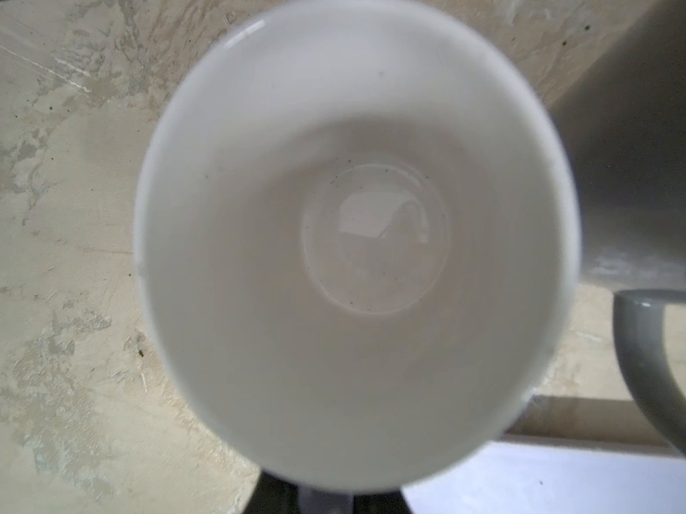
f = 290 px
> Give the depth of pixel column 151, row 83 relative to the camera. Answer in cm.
18.2 centimetres.
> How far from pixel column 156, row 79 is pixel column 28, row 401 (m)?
0.237 metres.
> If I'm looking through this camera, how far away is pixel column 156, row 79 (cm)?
18.1 centimetres.
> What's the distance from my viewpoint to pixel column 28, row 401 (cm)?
21.1 centimetres.
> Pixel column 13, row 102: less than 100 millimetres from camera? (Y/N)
N.
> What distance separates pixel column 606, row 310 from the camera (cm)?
13.5 centimetres.
